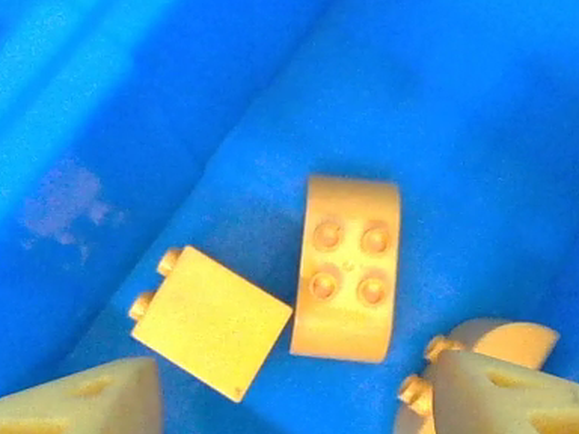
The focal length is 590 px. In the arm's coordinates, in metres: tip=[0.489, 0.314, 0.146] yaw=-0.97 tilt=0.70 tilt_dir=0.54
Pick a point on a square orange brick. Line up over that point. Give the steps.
Square orange brick: pixel (211, 324)
Spot straight below the gripper: (283, 348)
Error right in the picture: about -0.022 m
Error up in the picture: about 0.009 m
Picture right, in the arm's axes = (cos(yaw), sin(yaw)) = (cos(-0.97), sin(-0.97)) = (0.565, -0.825)
Picture up, in the arm's axes = (-sin(yaw), cos(yaw)) = (0.825, 0.565)
Move = error right * picture right + error up * picture up = -0.022 * (0.565, -0.825) + 0.009 * (0.825, 0.565) = (-0.005, 0.023) m
Goal = tip + move = (0.489, 0.314) + (-0.005, 0.023) = (0.484, 0.337) m
Length of the move = sqrt((-0.005)^2 + 0.023^2) = 0.024 m
Lined up to begin with (within 0.02 m)? 0.024 >= 0.02, so no
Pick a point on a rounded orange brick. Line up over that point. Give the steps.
Rounded orange brick: pixel (347, 270)
Spot straight below the gripper: (283, 348)
Error right in the picture: about 0.021 m
Error up in the picture: about 0.025 m
Picture right, in the arm's axes = (cos(yaw), sin(yaw)) = (cos(-0.97), sin(-0.97)) = (0.565, -0.825)
Picture up, in the arm's axes = (-sin(yaw), cos(yaw)) = (0.825, 0.565)
Move = error right * picture right + error up * picture up = 0.021 * (0.565, -0.825) + 0.025 * (0.825, 0.565) = (0.032, -0.003) m
Goal = tip + move = (0.489, 0.314) + (0.032, -0.003) = (0.521, 0.311) m
Length of the move = sqrt(0.032^2 + (-0.003)^2) = 0.032 m
Lined up to begin with (within 0.02 m)? 0.032 >= 0.02, so no
